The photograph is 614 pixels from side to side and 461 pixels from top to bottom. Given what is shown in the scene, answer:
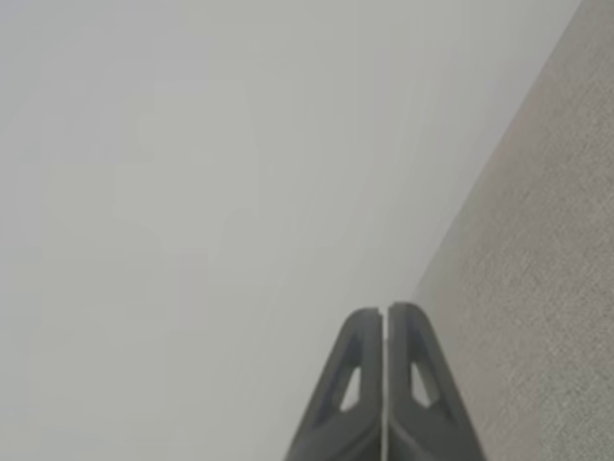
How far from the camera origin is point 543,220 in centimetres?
29.1

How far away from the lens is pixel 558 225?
27.4cm

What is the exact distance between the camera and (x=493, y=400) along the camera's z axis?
27.9cm

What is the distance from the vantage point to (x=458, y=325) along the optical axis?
0.343 meters

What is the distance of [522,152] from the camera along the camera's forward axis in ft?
1.123
